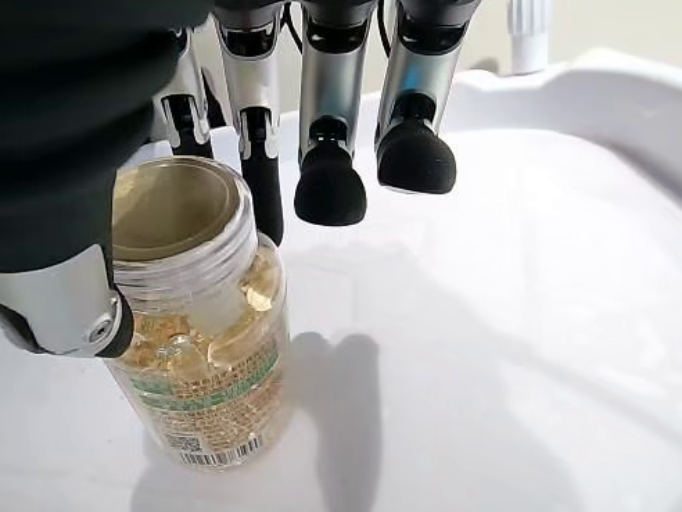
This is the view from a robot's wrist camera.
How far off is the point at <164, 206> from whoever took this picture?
Close to 10.2 centimeters.
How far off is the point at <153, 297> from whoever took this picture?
Close to 8.9 centimeters.
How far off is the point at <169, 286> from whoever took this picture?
Close to 8.8 centimeters.
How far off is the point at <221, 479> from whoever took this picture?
Close to 13.4 centimeters.
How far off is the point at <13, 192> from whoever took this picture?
Close to 3.7 centimeters.
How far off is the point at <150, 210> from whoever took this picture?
Close to 10.0 centimeters.
